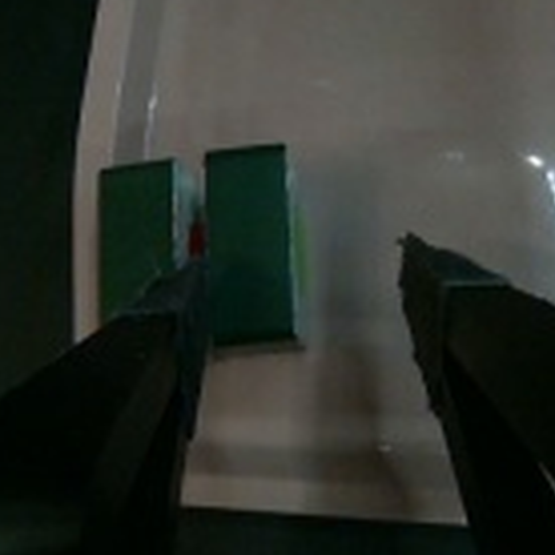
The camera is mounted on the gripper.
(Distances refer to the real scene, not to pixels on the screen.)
distance point (331, 126) to point (287, 311): 6.2 cm
real distance point (62, 376) to point (267, 182): 8.1 cm
point (22, 404) distance from point (50, 174): 13.3 cm
point (331, 126) z-depth: 20.0 cm
depth of point (62, 376): 9.4 cm
camera distance difference point (50, 174) vs point (287, 311): 5.0 cm
depth to point (22, 404): 8.8 cm
